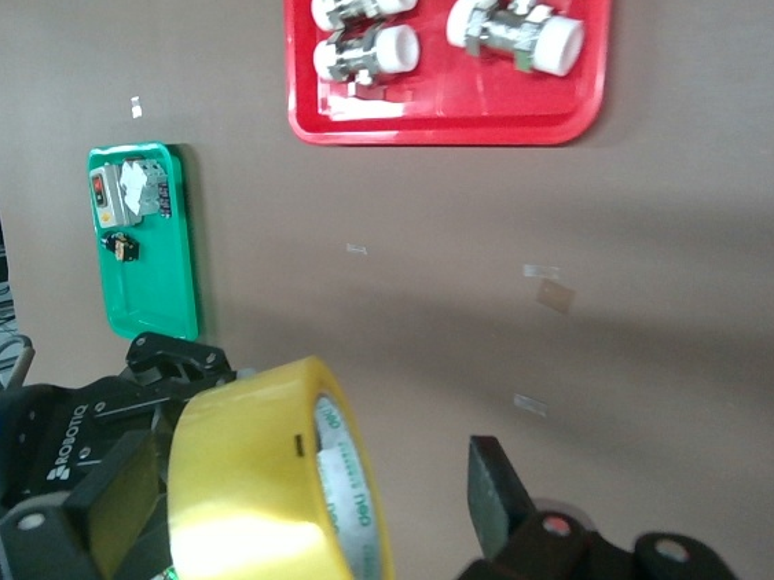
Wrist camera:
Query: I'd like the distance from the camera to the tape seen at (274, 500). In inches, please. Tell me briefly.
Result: About 5.9 inches from the camera.
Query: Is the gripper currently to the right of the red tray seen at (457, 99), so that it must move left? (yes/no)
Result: no
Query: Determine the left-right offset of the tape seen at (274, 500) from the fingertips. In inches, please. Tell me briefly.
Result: Approximately 0.5 inches left.
